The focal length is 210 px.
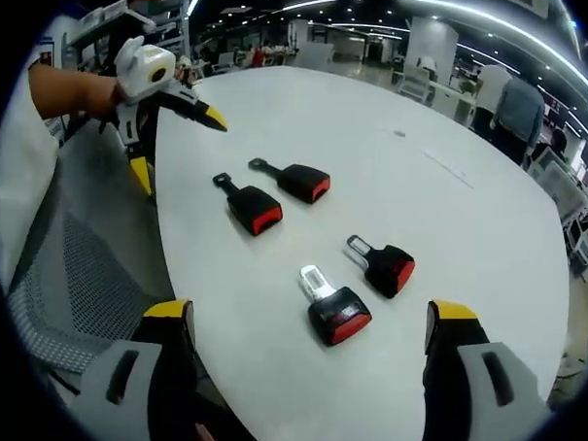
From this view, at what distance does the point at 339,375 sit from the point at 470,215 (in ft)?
1.25

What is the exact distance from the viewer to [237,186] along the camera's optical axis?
12.69 inches

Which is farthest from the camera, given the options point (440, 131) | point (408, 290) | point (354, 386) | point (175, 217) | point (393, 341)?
point (440, 131)

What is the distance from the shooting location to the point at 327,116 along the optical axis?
51.5 cm

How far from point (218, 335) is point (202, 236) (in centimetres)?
13.3

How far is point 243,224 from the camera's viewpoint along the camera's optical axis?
0.866 feet

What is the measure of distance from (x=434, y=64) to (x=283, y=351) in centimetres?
439.1

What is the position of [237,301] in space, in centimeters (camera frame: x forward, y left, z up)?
(20.2, 6.0, -8.6)

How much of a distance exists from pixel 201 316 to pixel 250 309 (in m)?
0.06

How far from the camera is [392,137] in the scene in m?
0.48

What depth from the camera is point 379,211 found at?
0.970ft

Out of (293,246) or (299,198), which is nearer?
(293,246)

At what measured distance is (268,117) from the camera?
0.50 meters

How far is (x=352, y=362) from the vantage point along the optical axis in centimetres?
15.9

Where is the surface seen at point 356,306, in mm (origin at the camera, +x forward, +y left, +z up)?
(175, -57, -81)

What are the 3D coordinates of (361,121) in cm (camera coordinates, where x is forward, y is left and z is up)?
(50.6, -18.4, 27.5)

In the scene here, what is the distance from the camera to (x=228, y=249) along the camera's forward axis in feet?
0.81

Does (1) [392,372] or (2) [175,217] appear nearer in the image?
(1) [392,372]

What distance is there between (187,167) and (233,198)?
0.579 feet

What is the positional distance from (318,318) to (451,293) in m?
0.19

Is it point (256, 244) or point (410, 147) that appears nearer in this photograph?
point (256, 244)

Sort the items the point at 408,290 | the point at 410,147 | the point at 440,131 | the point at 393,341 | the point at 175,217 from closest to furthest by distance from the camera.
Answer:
the point at 393,341 < the point at 408,290 < the point at 175,217 < the point at 410,147 < the point at 440,131

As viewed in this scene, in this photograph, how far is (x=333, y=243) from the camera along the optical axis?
25.6cm
